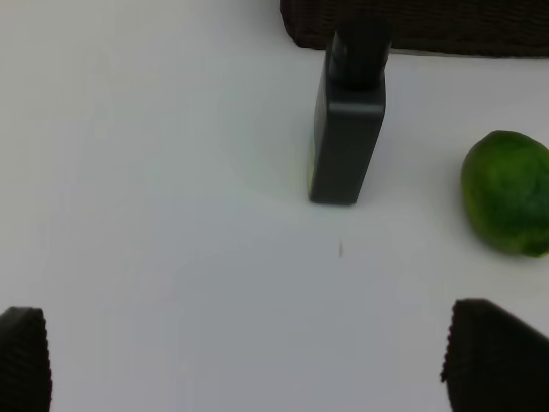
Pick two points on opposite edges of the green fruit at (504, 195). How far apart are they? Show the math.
True size ~ 8.0 cm
Edge pixels: (504, 131), (504, 253)
Apparent size = 253 - 131 = 122 px
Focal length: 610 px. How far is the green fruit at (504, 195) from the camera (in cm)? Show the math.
Depth = focal length * true size / apparent size = 610 * 8.0 / 122 = 40.0 cm
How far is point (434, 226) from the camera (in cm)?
42.6
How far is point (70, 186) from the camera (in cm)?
43.6
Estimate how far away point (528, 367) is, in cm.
9.2
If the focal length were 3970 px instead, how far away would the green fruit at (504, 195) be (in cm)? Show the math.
Depth = focal length * true size / apparent size = 3970 * 8.0 / 122 = 260.3 cm
